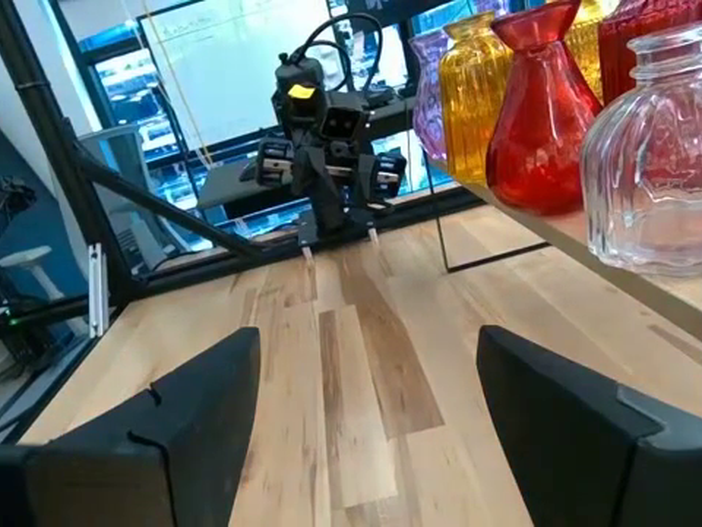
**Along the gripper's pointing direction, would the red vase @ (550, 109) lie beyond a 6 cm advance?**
yep

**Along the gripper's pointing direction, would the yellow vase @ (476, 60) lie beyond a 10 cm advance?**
yep

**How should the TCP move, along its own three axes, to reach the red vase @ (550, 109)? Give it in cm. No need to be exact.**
right 10, up 5, forward 16

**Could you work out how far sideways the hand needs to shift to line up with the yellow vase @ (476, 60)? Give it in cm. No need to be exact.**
right 9

